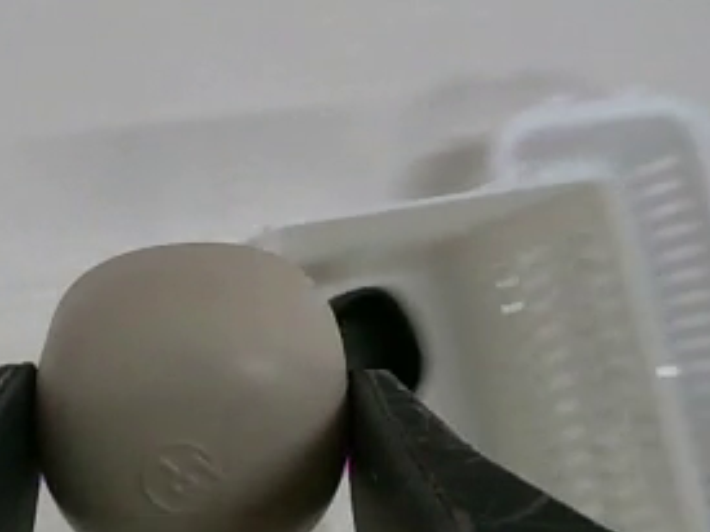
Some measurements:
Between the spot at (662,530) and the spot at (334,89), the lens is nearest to the spot at (662,530).
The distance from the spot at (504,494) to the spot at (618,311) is 24.7 cm.
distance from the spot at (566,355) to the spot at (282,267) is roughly 23.8 cm
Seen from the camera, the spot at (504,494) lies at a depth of 9.6 cm.
